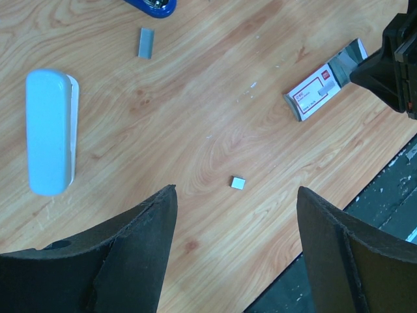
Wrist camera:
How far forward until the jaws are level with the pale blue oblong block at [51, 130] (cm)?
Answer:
Something like 7.7 centimetres.
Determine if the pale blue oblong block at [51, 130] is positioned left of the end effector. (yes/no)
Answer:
yes
